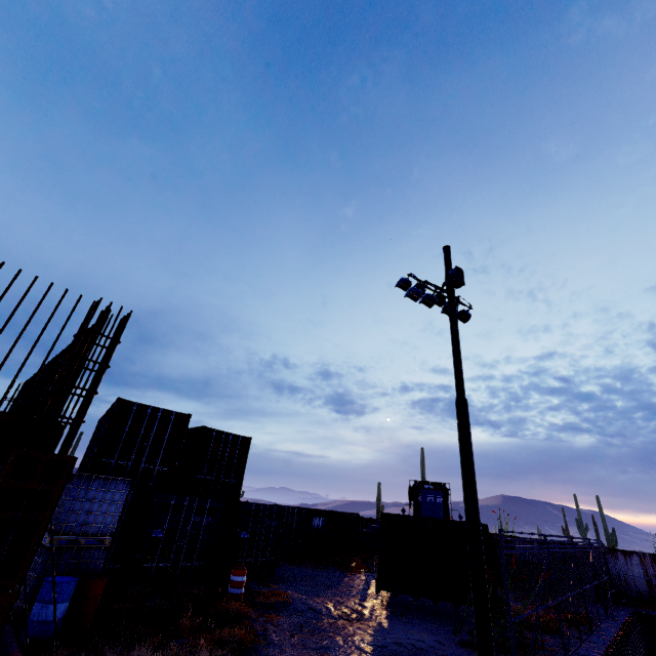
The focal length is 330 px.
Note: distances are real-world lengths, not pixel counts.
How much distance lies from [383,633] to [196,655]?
4967 mm

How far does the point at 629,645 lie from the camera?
1150cm

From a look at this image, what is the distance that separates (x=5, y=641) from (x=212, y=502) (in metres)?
6.75

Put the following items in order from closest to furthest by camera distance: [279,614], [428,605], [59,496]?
[59,496] < [279,614] < [428,605]

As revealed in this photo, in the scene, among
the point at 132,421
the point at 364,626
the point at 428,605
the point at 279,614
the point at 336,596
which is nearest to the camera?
the point at 279,614

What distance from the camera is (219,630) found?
7.23m

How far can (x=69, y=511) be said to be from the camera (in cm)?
725

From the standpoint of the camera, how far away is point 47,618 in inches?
232

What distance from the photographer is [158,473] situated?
1074cm

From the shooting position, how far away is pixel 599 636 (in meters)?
10.6

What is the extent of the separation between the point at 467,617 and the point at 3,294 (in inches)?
599

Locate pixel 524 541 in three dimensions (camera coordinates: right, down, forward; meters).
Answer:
(12.25, 13.34, 20.47)

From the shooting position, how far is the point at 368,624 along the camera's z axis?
1321 centimetres

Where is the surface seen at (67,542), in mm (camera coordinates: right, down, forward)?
(-5956, 4902, 7488)

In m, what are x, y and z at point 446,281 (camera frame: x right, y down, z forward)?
(4.07, -1.61, 11.29)

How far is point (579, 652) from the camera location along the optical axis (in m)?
8.86

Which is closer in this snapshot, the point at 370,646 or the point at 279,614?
the point at 370,646

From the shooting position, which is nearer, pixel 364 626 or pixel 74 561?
pixel 74 561

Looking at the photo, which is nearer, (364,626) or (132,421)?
(132,421)

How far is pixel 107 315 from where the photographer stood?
257 inches

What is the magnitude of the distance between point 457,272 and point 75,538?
1236 cm

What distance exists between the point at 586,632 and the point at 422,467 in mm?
24950

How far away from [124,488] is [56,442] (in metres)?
3.71
